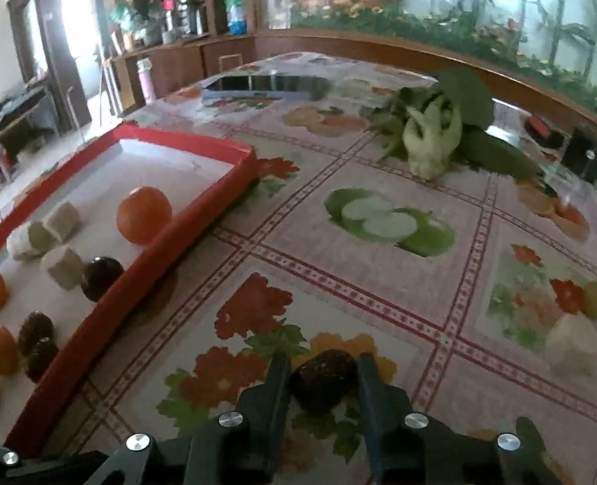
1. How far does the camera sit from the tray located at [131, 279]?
130 millimeters
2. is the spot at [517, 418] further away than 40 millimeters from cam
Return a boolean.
true
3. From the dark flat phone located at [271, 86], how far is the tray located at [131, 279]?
325 millimeters
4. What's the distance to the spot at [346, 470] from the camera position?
93 millimeters
